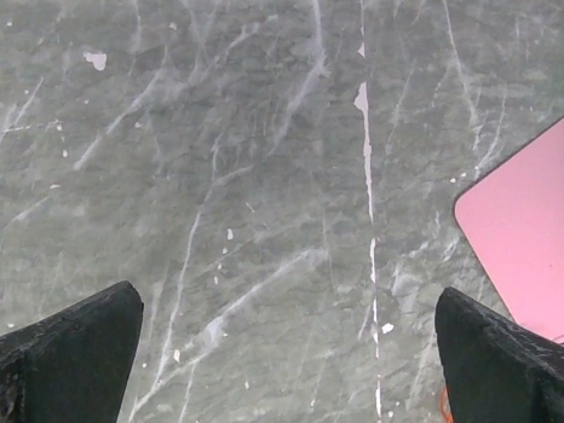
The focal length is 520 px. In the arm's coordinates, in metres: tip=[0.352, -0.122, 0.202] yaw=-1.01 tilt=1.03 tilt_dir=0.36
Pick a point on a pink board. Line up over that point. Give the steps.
Pink board: at (534, 215)
Where the gripper would land: (198, 290)
Offset right in the picture ≈ 0.258 m
Offset up in the picture ≈ 0.061 m
Picture right, in the arm's axes = (cos(yaw), sin(yaw)) = (cos(-1.01), sin(-1.01)) = (0.532, -0.847)
Picture up, in the arm's axes = (-sin(yaw), cos(yaw)) = (0.847, 0.532)
Move = offset right × picture right + offset up × picture up = 0.258 × (0.532, -0.847) + 0.061 × (0.847, 0.532) = (0.189, -0.186) m
New position = tip + move = (0.352, -0.122) + (0.189, -0.186) = (0.541, -0.308) m
Length of the move = √(0.189² + (-0.186)²) = 0.265 m
Lined up to begin with (within 0.02 m)? 0.265 ≥ 0.02, so no
